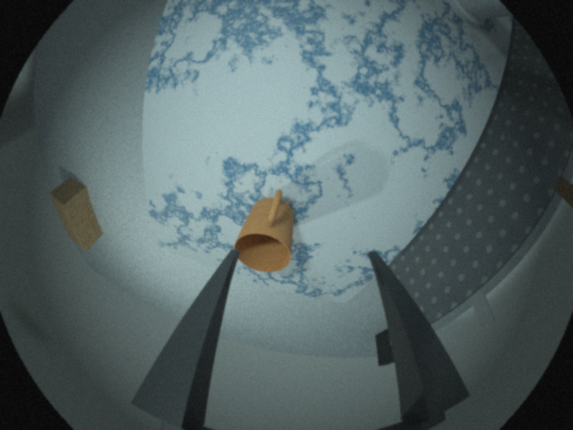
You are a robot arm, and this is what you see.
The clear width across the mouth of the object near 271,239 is 8.9cm.
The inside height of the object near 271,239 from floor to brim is 9.4cm.
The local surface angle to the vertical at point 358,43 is 90 degrees.
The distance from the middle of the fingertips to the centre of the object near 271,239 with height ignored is 13.0cm.
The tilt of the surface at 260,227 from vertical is 0 degrees.
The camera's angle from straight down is 36 degrees.
